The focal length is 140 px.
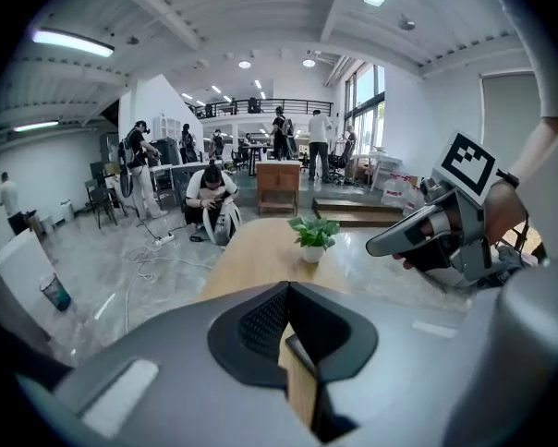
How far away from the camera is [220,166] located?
201.5 cm

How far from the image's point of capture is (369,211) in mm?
1931

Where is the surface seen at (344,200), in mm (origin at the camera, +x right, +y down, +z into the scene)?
(1062, -366, 2115)

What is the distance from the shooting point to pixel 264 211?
214.8cm

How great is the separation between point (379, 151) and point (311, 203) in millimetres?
1916

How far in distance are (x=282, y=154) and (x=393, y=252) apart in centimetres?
355.1

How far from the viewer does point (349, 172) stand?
3375mm

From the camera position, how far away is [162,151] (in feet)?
6.656

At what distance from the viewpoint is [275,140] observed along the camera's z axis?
3.038m

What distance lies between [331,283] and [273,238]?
1.174ft

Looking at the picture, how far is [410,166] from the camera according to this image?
5.957 ft

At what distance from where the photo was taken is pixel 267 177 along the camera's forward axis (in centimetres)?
175.9

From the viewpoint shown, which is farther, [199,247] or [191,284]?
[199,247]

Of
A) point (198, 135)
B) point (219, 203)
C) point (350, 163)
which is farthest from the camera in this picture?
point (198, 135)

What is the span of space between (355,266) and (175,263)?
1619 millimetres

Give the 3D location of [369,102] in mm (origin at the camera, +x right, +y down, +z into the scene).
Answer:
(2779, -3714, 2912)

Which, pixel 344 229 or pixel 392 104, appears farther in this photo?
pixel 392 104

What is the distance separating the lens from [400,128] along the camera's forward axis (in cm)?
189.0

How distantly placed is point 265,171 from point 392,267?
1.794 m

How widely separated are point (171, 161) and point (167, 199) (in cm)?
76.7

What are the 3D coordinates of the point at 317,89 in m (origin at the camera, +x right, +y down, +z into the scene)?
(1.540, -5.599, 4.222)

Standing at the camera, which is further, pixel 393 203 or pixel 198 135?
pixel 198 135

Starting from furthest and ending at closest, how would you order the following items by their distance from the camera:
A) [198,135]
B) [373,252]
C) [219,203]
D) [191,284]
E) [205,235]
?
1. [198,135]
2. [205,235]
3. [219,203]
4. [191,284]
5. [373,252]
